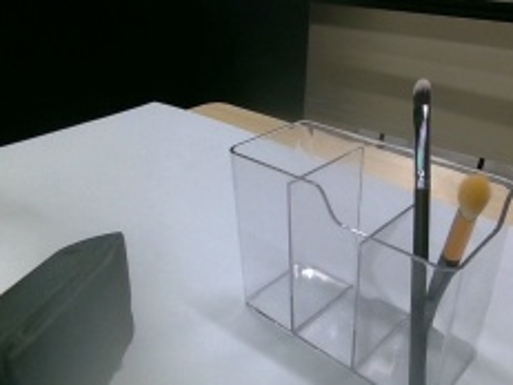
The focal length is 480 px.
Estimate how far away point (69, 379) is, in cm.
6.2
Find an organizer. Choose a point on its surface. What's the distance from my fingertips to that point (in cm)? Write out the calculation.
Where the fingertips would meet: at (339, 249), depth ≈ 11.2 cm
Organizer: at (336, 168), depth ≈ 24.4 cm
Forward = object depth - fingertip depth = 24.4 - 11.2 = 13.2 cm
Right of the fingertips ≈ 0.9 cm
Down from the fingertips ≈ -3.4 cm
Distance = √(forward² + right² + down²) = √(13.2² + 0.9² + (-3.4)²) = 13.7 cm
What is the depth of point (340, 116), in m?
1.84
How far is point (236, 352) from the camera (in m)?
0.26
